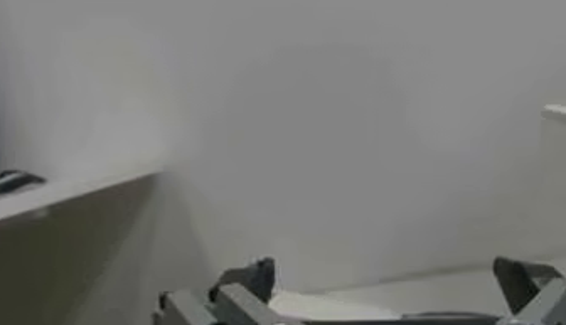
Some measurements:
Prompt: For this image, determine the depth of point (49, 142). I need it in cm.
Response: 81.5

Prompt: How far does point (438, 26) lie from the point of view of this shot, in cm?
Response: 63.3

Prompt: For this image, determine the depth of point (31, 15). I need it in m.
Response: 0.799

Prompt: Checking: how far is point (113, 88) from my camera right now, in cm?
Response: 77.4

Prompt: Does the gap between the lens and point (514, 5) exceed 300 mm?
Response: Yes

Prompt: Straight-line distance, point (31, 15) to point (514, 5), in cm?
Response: 64.0

